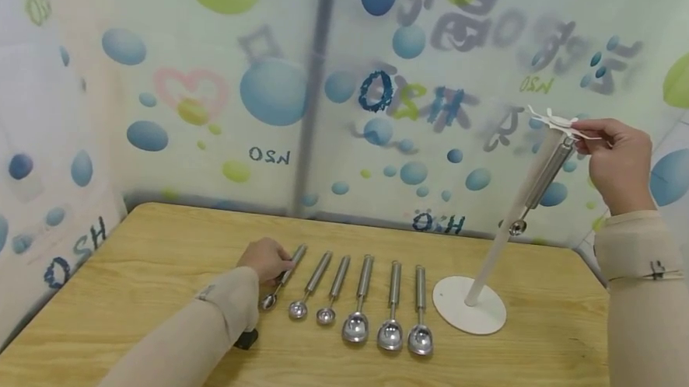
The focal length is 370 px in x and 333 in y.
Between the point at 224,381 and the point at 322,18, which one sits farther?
the point at 322,18

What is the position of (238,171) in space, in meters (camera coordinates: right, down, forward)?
(-0.207, -0.049, 0.758)

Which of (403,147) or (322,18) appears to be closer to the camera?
(322,18)

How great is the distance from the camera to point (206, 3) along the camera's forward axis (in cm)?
59.5

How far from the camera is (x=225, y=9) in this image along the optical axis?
596 millimetres

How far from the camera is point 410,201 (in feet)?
2.653

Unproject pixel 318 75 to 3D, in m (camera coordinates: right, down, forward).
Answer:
(-0.043, -0.223, 0.633)

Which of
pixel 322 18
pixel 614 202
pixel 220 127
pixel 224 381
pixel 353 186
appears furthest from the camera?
pixel 353 186

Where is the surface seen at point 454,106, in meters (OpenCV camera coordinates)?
(0.208, -0.184, 0.680)

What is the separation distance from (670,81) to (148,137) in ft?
3.140

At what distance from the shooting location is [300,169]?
75.5cm

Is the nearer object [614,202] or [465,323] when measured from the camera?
[614,202]

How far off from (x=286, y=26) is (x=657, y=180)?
2.512 feet

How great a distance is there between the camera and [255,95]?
666mm

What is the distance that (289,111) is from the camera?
0.675 metres

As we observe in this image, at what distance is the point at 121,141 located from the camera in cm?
70.9

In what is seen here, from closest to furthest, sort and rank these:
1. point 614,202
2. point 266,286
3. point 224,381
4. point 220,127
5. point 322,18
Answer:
point 614,202
point 224,381
point 322,18
point 266,286
point 220,127

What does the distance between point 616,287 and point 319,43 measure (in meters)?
0.558

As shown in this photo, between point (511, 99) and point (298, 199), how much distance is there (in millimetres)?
483

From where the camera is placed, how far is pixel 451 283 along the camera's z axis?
0.696 meters

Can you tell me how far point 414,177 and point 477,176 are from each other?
0.449ft

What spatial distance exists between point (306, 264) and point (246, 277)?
19.2 cm

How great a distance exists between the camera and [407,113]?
0.695 metres
